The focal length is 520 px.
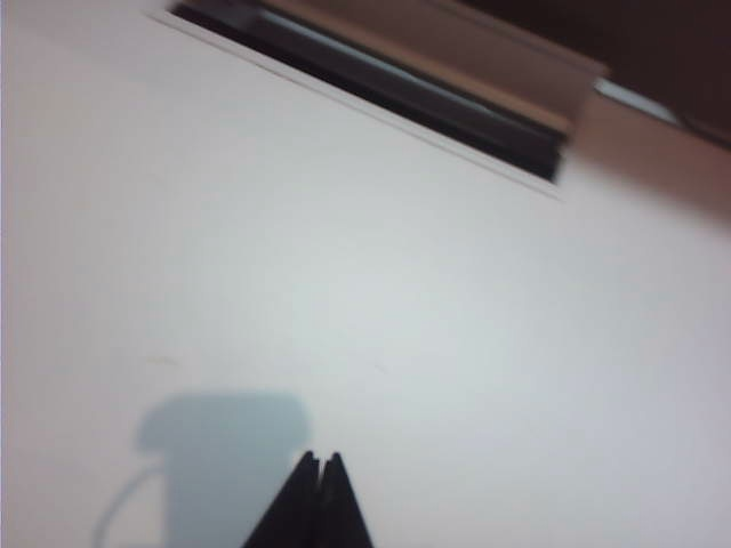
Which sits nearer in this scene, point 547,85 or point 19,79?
point 19,79

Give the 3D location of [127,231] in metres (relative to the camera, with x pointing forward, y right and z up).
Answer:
(0.347, -0.163, 0.027)

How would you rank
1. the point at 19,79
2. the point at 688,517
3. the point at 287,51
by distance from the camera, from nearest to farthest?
the point at 688,517
the point at 19,79
the point at 287,51

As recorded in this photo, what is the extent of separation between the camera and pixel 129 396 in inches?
11.57

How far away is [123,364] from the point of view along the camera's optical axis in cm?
30.2

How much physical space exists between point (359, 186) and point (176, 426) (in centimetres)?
21.3

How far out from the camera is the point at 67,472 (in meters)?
0.27

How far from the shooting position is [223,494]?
0.28m

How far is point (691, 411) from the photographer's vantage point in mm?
353

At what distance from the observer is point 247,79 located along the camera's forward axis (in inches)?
17.38

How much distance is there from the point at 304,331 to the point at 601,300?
0.22 metres

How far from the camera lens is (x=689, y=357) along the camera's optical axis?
0.38 meters

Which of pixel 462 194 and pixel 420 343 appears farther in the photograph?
pixel 462 194

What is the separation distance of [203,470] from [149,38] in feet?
1.19

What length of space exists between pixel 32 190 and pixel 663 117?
0.55 metres

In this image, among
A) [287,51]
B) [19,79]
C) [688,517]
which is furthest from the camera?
[287,51]

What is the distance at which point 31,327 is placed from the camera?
304 mm

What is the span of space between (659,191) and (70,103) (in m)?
0.49

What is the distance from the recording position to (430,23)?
47.8 centimetres

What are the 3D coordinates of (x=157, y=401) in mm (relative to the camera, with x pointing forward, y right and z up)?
(295, -122, -73)

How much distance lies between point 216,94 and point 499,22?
9.91 inches

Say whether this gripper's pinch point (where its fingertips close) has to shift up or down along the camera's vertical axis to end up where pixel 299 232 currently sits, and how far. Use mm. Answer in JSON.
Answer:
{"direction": "up", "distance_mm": 66}

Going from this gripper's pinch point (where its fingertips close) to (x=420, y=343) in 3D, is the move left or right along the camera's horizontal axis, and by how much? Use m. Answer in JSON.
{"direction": "right", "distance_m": 0.041}

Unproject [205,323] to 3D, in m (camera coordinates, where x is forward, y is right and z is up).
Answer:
(0.323, -0.104, -0.032)

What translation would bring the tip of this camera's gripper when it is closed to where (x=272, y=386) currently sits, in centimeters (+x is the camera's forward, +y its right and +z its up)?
(21.5, -5.1, -3.1)

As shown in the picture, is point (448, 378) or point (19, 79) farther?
point (19, 79)

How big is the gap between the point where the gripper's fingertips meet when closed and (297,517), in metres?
0.01
